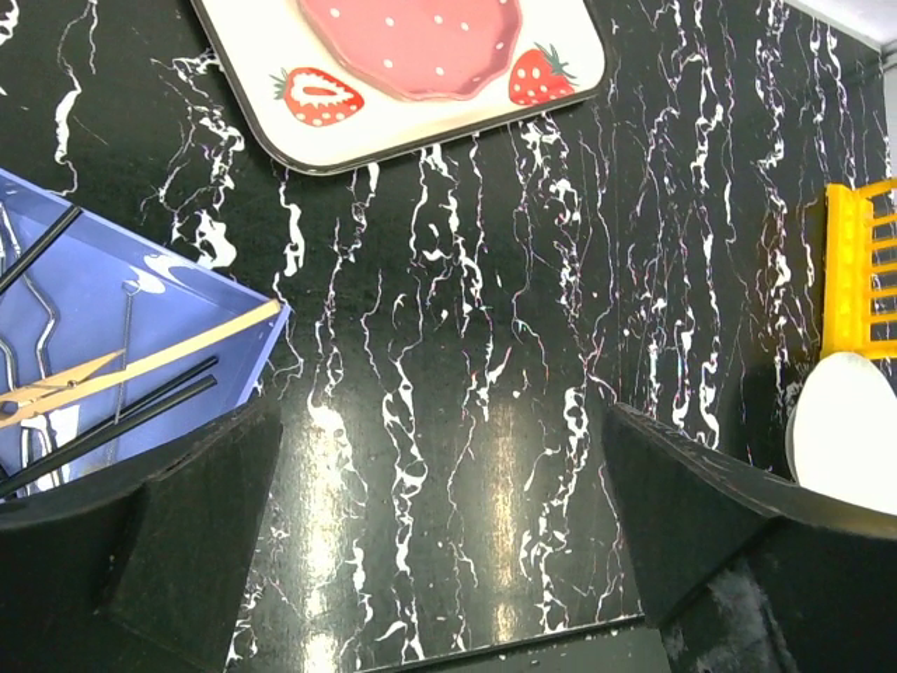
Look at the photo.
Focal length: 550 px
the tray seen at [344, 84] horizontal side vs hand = left
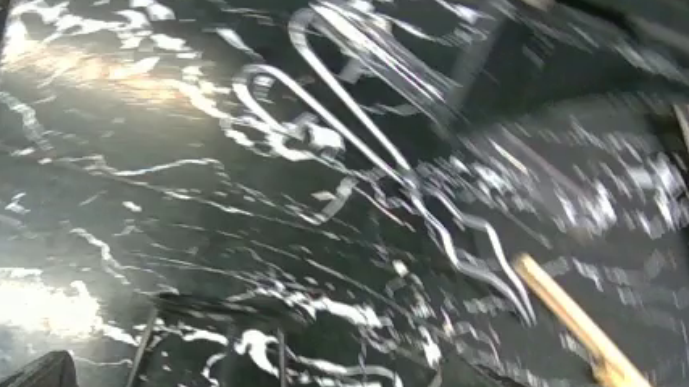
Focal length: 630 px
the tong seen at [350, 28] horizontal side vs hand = right
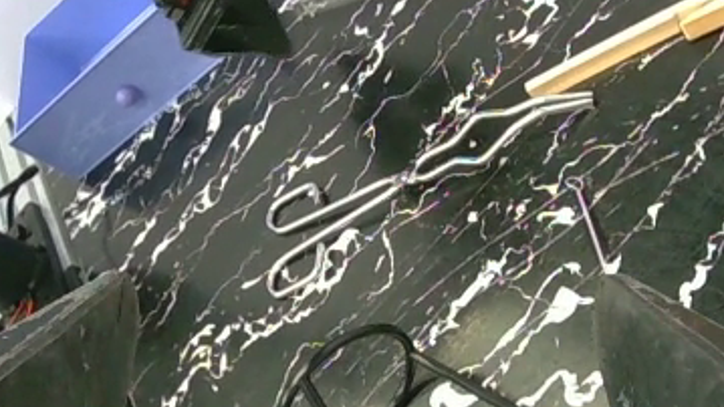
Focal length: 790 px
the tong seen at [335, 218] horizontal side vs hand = left
